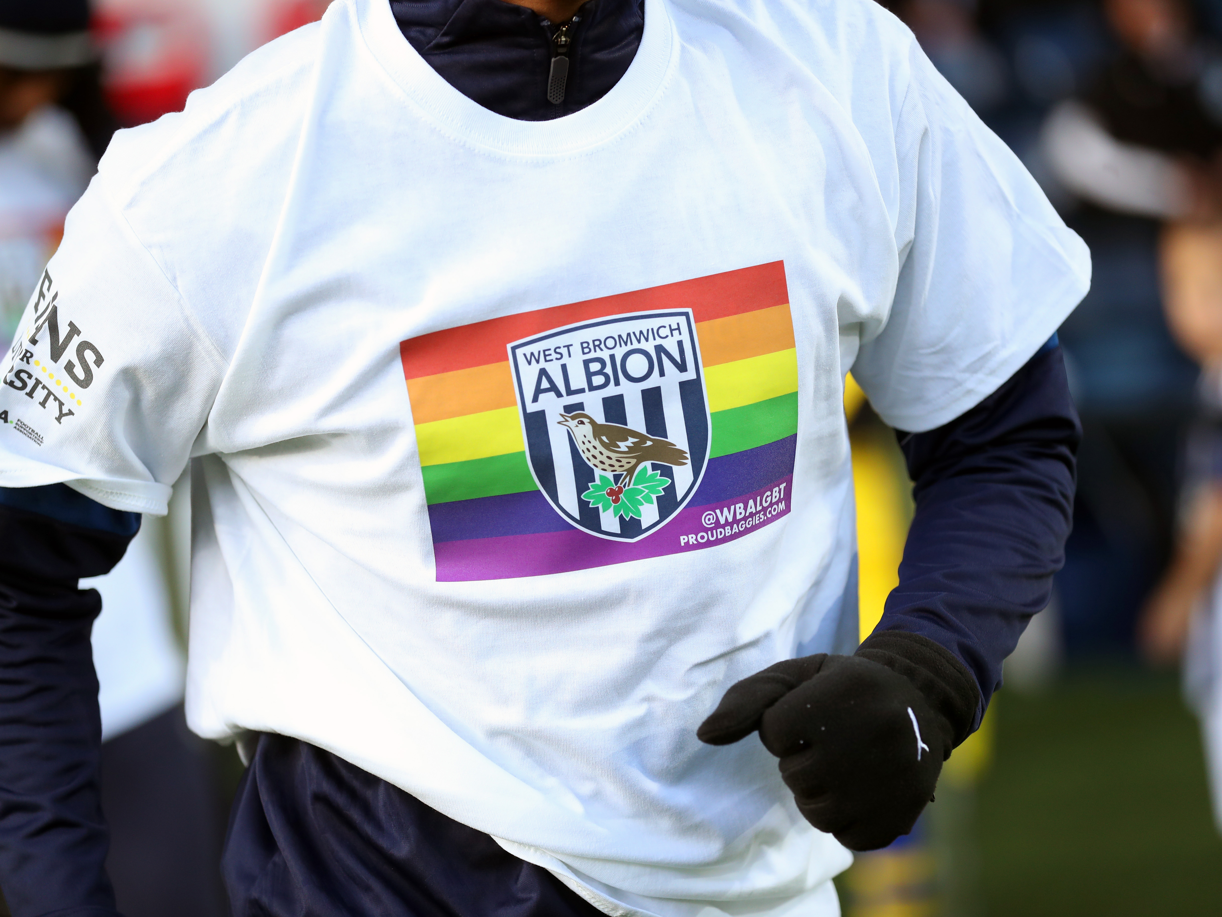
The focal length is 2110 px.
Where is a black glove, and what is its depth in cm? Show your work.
Pixel: (856, 731)
Edge pixels: (702, 741), (973, 719)
Apparent size = sqrt((973 - 702)**2 + (741 - 719)**2) = 272 px
Actual size ~ 16.0 cm
Distance = focal length * actual size / apparent size = 2110 * 16.0 / 272 = 124.1 cm
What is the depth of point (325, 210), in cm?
125.1
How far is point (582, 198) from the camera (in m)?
1.271
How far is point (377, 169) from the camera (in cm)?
125.5
